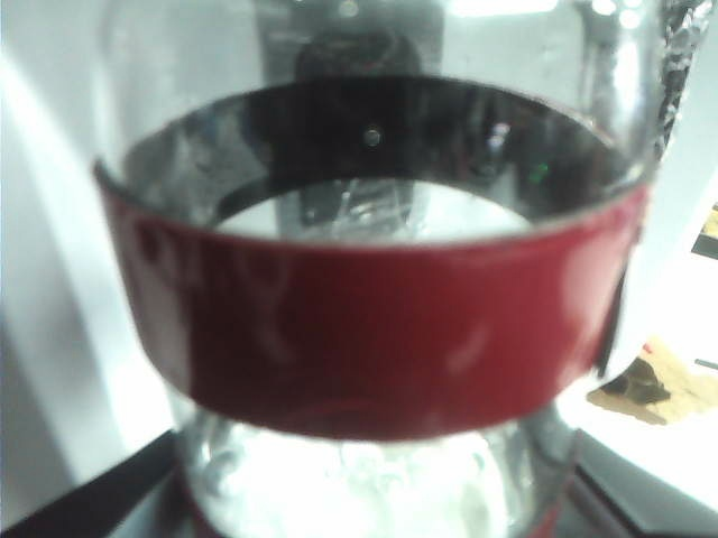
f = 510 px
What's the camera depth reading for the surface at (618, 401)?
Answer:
282 millimetres
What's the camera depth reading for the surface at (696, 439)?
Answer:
264 millimetres
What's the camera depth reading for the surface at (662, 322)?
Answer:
337 millimetres
